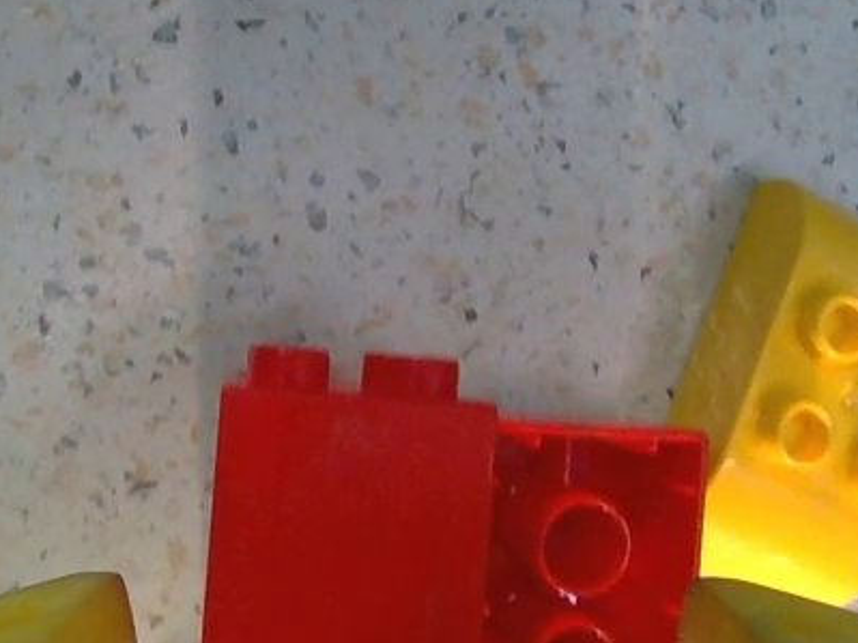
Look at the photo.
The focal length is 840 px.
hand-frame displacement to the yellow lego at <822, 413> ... right: 5.7 centimeters / up: 0.9 centimeters / forward: 2.9 centimeters
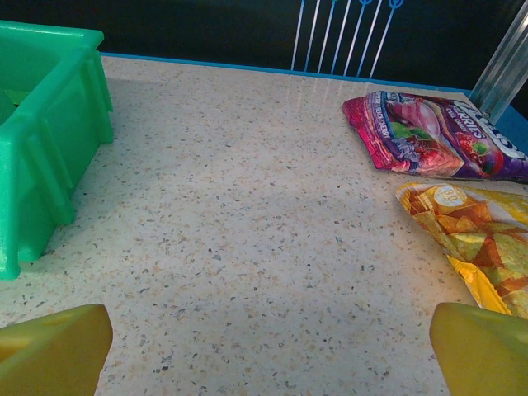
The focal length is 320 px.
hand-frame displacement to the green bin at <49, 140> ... left: 11.7 centimeters / up: 2.5 centimeters / forward: 10.0 centimeters
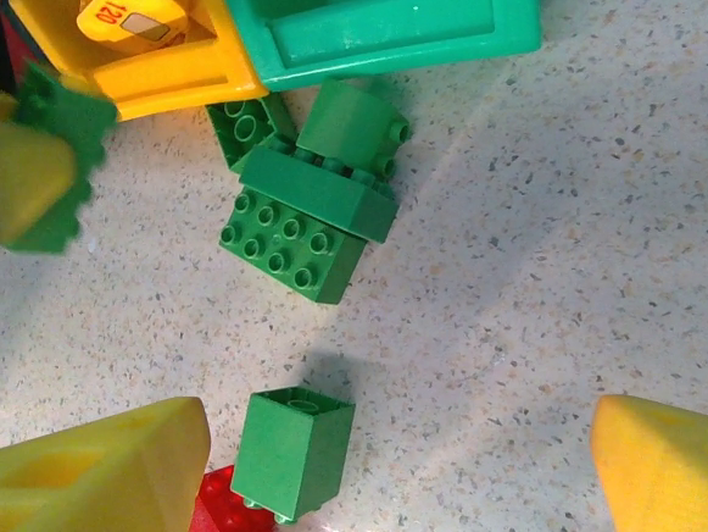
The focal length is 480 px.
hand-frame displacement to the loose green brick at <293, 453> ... left: 3.8 centimeters / down: 7.6 centimeters / forward: 5.6 centimeters
